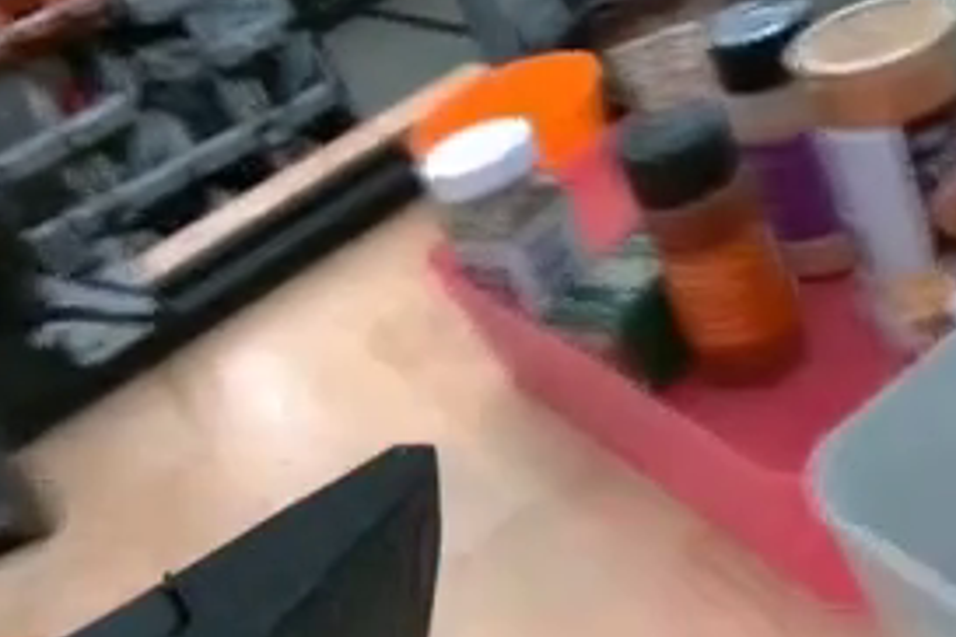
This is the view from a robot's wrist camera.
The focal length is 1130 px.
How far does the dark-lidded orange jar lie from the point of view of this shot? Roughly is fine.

roughly 42 cm

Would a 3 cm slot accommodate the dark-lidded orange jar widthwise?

no

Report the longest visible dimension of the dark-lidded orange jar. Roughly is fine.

roughly 11 cm

